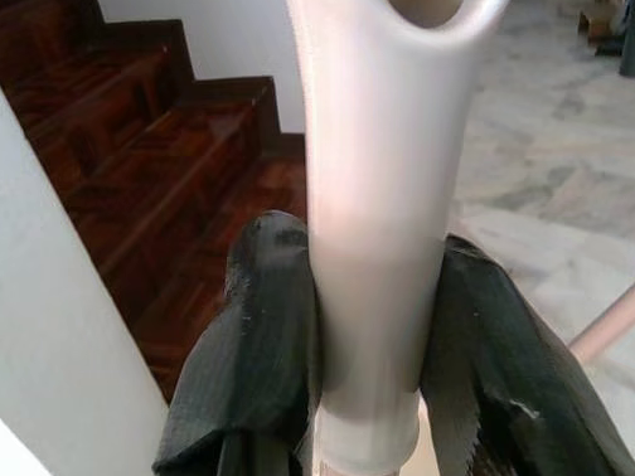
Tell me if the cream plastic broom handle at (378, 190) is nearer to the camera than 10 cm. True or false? True
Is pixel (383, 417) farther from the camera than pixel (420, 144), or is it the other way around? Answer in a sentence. Measured from the camera, the farther of pixel (383, 417) and pixel (420, 144) is pixel (383, 417).
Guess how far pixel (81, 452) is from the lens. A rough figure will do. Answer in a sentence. The camera is separated from pixel (81, 452) by 52 cm.
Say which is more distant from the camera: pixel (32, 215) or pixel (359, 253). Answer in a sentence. When pixel (32, 215) and pixel (359, 253) are compared by camera distance, the farther is pixel (32, 215).
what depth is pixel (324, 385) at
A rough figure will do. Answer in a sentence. From the lens, pixel (324, 385) is about 9 cm away.
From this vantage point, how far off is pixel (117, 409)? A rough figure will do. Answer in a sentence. From where the picture was taken, pixel (117, 409) is about 57 cm away.
